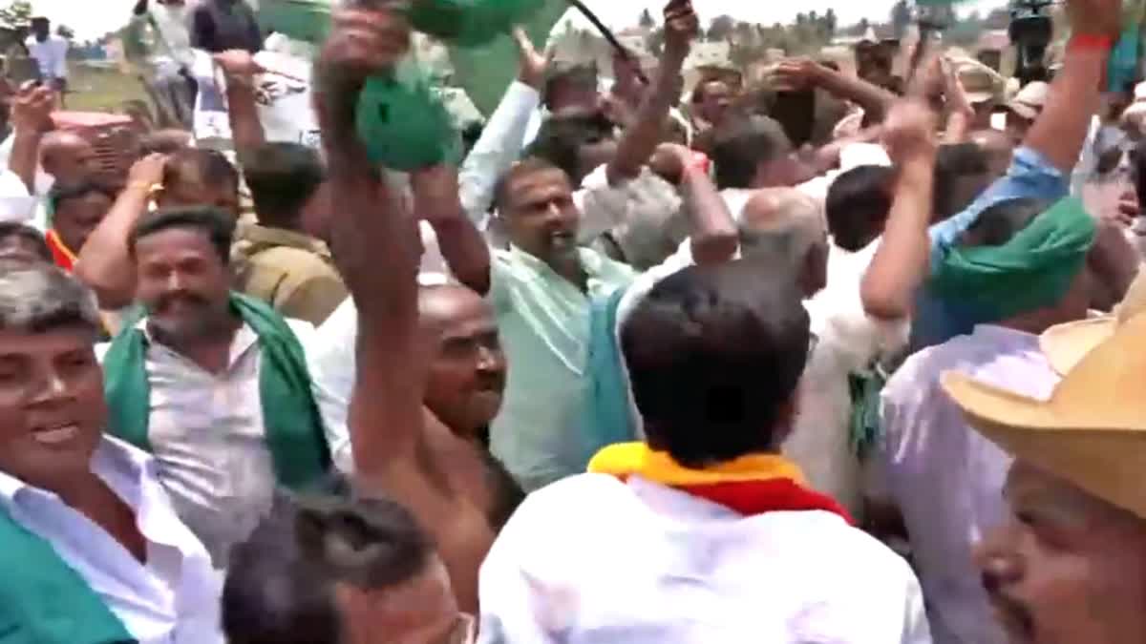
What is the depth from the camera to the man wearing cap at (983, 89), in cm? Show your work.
Edges: (964, 58), (985, 128)
Real span across the view ≈ 23.7 cm
Span in pixels = √((985 - 964)² + (128 - 58)²) = 73 px
Focal length ≈ 1550 px
Depth = focal length × real span / span in pixels = 1550 × 23.7 / 73 = 503.2 cm
